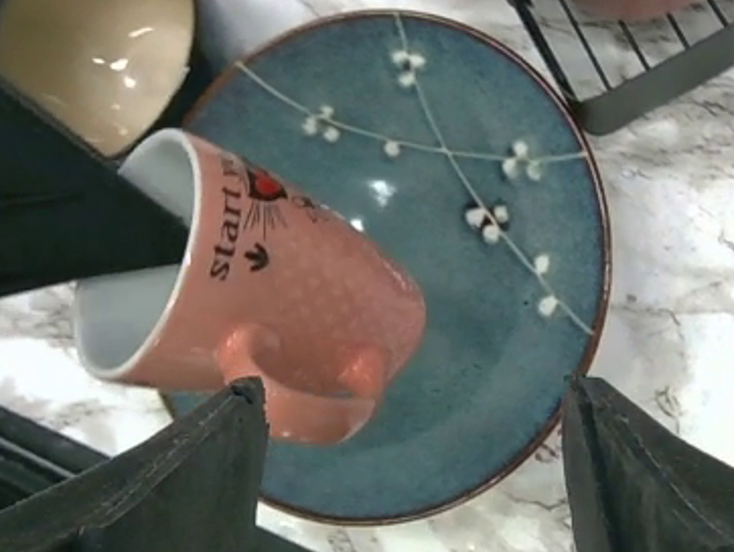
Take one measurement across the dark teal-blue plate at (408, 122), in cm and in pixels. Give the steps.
Physical size: about 20.3 cm
Edges: (364, 12), (464, 497)
Size in pixels = sqrt((464 - 364)^2 + (497 - 12)^2) = 495 px
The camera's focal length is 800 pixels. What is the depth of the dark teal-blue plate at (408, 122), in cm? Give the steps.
Depth = focal length * physical size / size in pixels = 800 * 20.3 / 495 = 32.8 cm
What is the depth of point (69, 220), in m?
0.214
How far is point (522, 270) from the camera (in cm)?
32.0
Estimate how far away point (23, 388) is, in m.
0.440
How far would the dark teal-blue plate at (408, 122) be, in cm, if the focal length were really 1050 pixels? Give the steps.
Depth = focal length * physical size / size in pixels = 1050 * 20.3 / 495 = 43.1 cm
